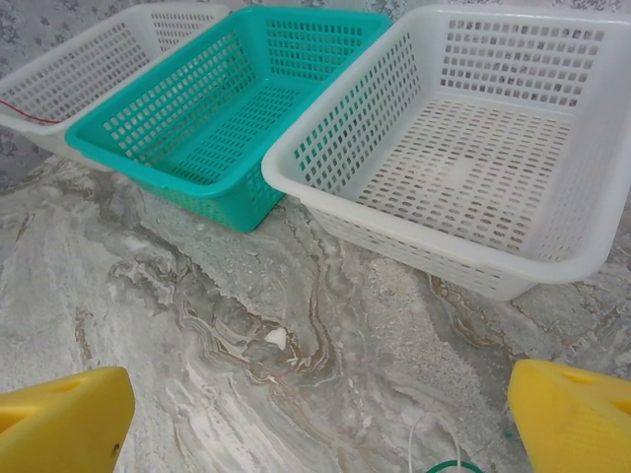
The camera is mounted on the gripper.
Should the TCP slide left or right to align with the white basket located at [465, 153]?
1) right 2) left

1

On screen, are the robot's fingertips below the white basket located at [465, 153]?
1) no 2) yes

2

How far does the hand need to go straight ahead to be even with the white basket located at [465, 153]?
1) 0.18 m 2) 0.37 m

2

